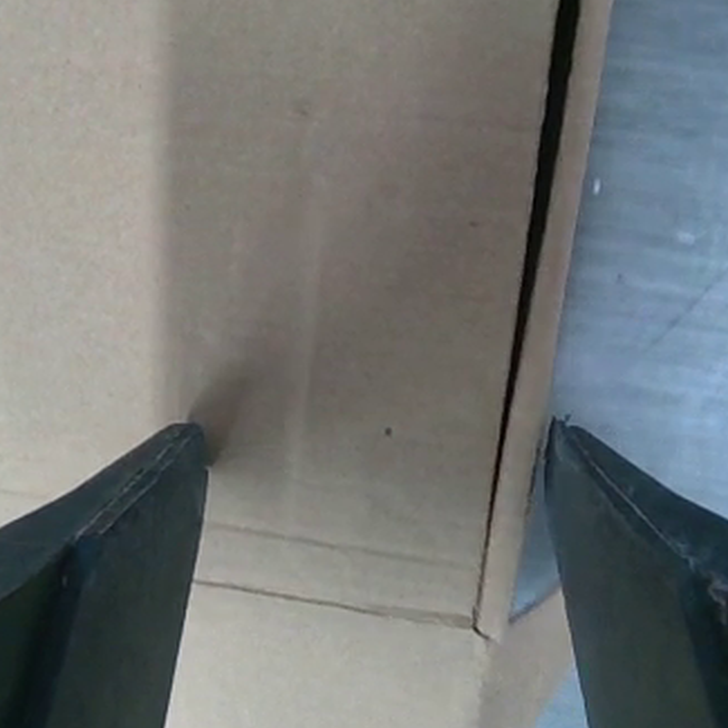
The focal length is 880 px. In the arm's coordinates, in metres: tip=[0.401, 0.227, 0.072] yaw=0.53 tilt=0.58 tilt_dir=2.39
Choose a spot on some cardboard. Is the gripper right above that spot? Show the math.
Cardboard: at (119, 110)
Spot straight below the gripper: (367, 438)
Gap right in the image ≈ -0.035 m
Gap up in the image ≈ 0.054 m
Image right, in the arm's axes = (cos(yaw), sin(yaw)) = (cos(0.53), sin(0.53)) = (0.863, 0.506)
Image up, in the arm's axes = (-sin(yaw), cos(yaw)) = (-0.506, 0.863)
Move = gap right · image right + gap up · image up = -0.035 · (0.863, 0.506) + 0.054 · (-0.506, 0.863) = (-0.058, 0.029) m
New position = tip + move = (0.401, 0.227) + (-0.058, 0.029) = (0.343, 0.256) m
Distance to move = √((-0.058)² + 0.029²) = 0.065 m
Lined up (within 0.02 m)? 0.065 ≥ 0.02, so no
